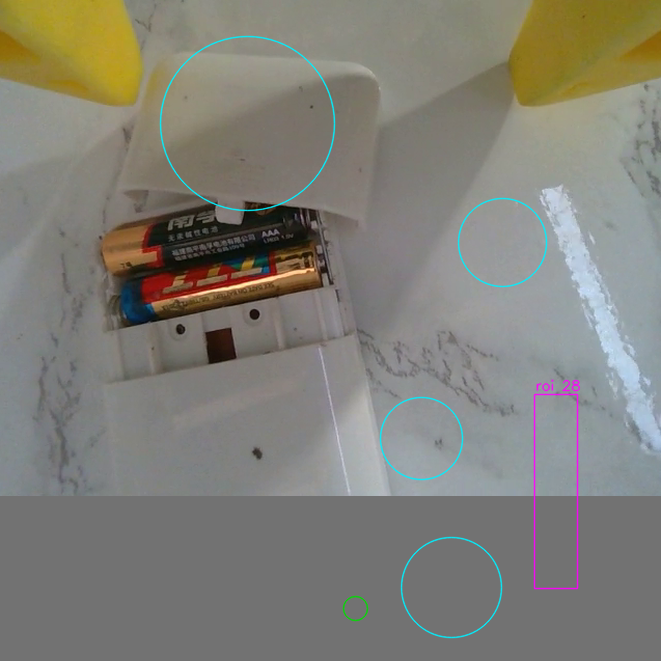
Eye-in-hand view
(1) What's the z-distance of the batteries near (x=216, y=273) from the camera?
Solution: 8.3 cm.
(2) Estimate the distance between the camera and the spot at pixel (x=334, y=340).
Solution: 7.8 cm.
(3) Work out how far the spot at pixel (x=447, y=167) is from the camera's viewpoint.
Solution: 9.3 cm.
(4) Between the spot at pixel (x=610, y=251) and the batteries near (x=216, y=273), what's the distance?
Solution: 8.4 cm.
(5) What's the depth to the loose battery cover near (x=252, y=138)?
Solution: 8.0 cm.
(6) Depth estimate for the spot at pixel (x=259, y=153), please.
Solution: 7.9 cm.
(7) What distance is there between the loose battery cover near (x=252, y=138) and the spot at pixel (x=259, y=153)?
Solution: 0.3 cm.
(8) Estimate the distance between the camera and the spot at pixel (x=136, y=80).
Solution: 9.0 cm.
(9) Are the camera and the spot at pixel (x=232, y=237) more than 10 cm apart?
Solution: Nope.
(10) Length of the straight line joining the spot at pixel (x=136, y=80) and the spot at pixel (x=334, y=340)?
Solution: 7.1 cm.
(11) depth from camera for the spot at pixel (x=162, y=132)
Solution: 8.1 cm.
